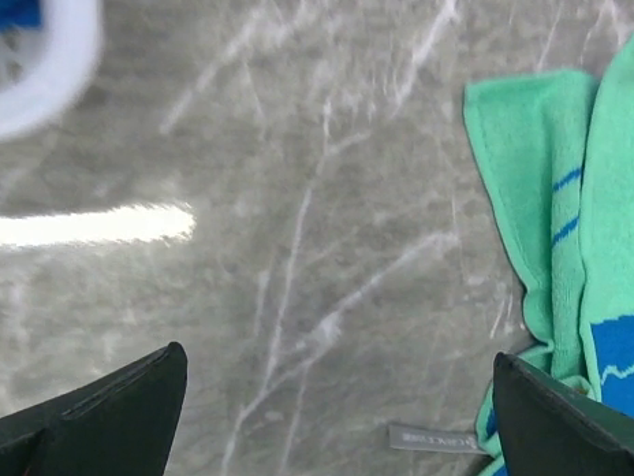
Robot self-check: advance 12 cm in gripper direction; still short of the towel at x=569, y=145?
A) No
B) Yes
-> B) Yes
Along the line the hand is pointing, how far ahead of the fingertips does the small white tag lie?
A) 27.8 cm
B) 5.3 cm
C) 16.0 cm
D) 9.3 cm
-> B) 5.3 cm
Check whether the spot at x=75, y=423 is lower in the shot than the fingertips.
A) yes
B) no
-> A) yes
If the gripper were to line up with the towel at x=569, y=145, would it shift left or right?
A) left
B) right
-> B) right
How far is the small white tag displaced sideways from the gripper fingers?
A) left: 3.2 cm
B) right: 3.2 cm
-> B) right: 3.2 cm
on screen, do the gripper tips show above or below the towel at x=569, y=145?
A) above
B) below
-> B) below
